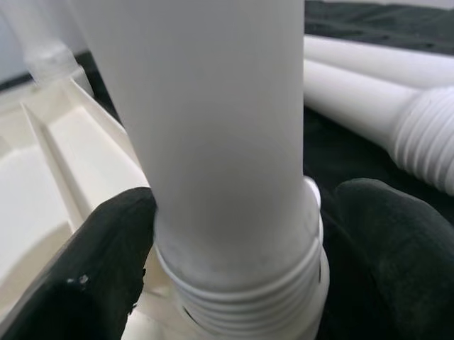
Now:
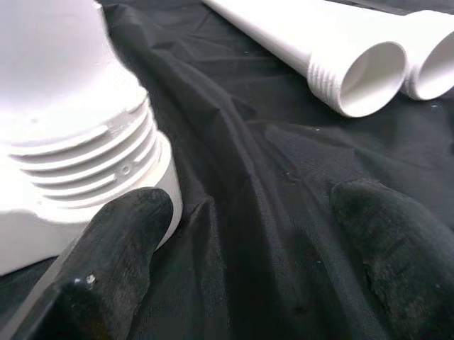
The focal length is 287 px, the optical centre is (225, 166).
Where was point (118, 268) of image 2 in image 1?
on the gripper
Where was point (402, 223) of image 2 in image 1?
on the gripper
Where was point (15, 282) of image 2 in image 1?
out of view
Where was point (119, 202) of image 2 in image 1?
on the gripper
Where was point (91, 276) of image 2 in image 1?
on the gripper
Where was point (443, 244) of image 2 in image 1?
on the gripper
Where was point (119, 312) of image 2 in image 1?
on the gripper
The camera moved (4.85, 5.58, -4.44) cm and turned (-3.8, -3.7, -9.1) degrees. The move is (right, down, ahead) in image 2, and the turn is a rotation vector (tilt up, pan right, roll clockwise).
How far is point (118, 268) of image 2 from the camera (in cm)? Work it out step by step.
Match in image 1: it moves with the camera, so can't triangulate
Depth by eye ~ 6.3 cm
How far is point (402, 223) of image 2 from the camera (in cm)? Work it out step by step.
Match in image 1: it moves with the camera, so can't triangulate
Depth by eye ~ 6.7 cm
